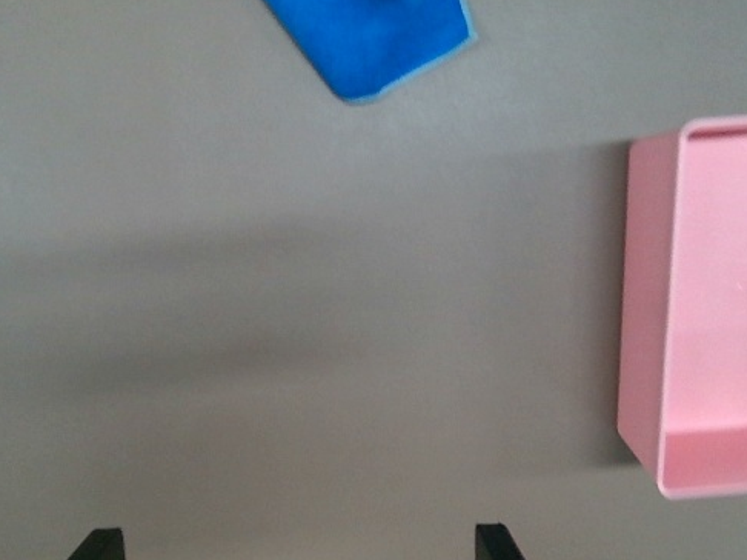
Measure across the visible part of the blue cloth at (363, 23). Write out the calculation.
True size: about 16.4 cm
Opposite edges: (282, 23), (471, 23)
Size in pixels = 471 - 282 = 189 px
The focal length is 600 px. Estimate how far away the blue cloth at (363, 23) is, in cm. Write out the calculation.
Distance from the camera = focal length * true size / size in pixels = 600 * 16.4 / 189 = 52.1 cm
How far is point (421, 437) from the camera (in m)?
0.621
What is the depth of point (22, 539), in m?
0.648
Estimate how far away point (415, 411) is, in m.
0.613
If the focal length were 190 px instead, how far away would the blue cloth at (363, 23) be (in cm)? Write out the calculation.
Distance from the camera = focal length * true size / size in pixels = 190 * 16.4 / 189 = 16.5 cm
